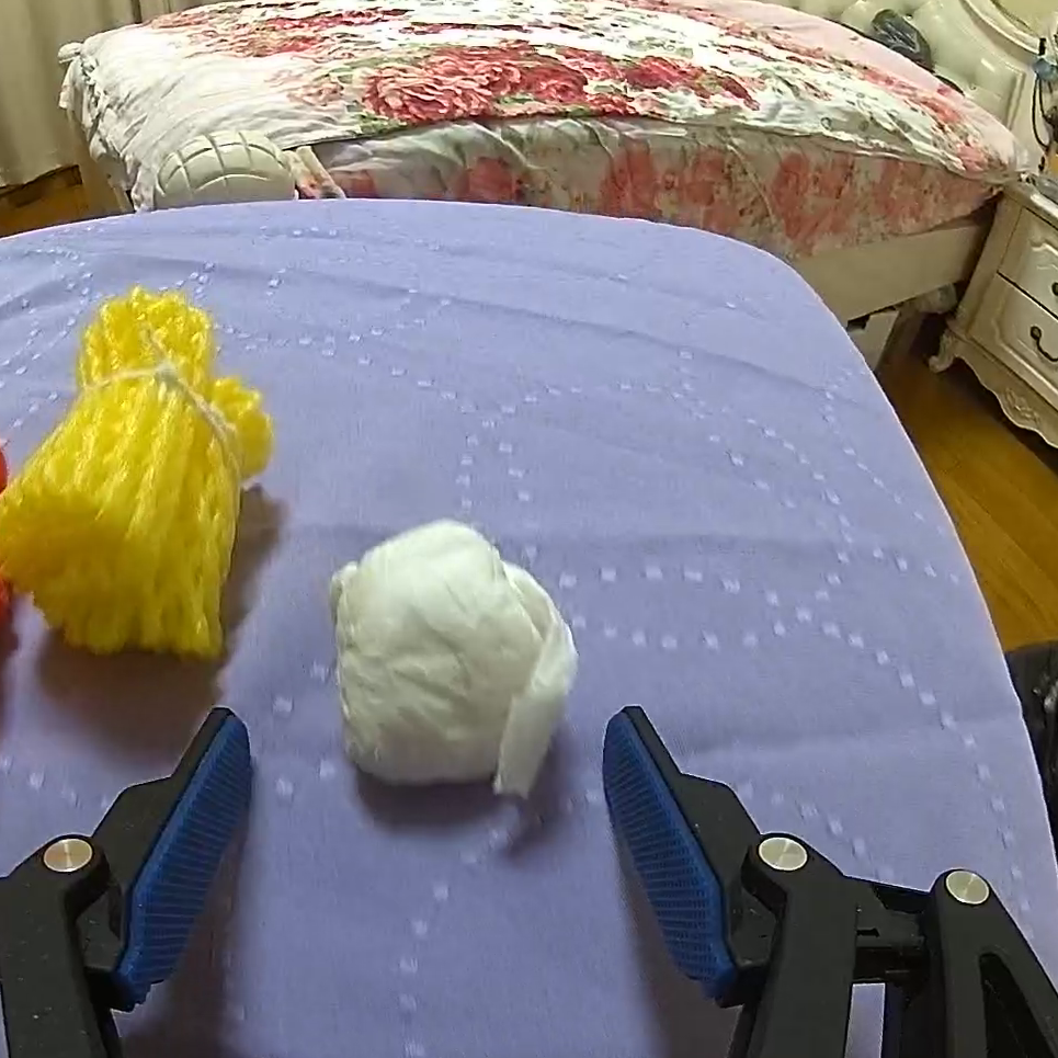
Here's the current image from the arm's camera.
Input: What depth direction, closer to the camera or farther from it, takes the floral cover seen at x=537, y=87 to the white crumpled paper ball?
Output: closer
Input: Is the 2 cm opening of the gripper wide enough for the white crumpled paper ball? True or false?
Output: false
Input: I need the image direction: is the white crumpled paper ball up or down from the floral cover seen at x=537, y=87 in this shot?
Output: down
